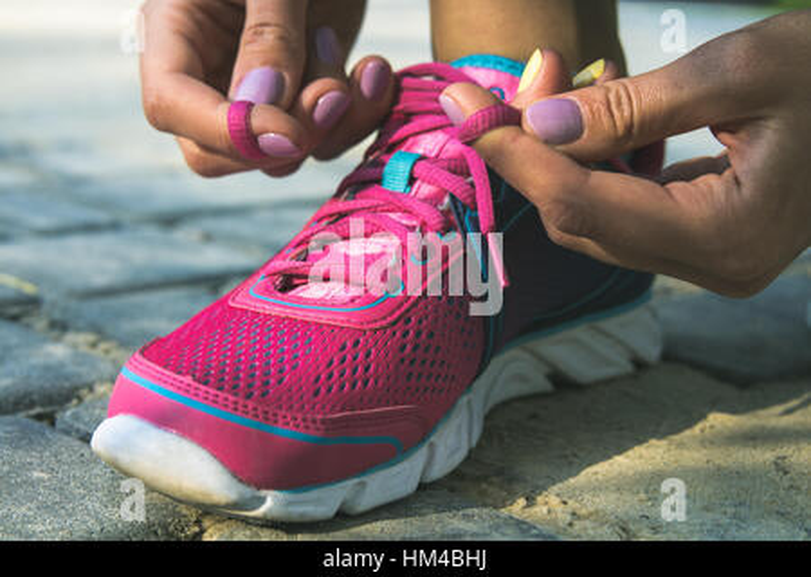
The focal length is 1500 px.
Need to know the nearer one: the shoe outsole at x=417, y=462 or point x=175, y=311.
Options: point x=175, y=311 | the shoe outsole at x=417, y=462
the shoe outsole at x=417, y=462

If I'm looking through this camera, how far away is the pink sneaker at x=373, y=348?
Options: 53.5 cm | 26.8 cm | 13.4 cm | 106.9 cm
53.5 cm

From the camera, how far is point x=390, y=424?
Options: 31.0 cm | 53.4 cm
53.4 cm

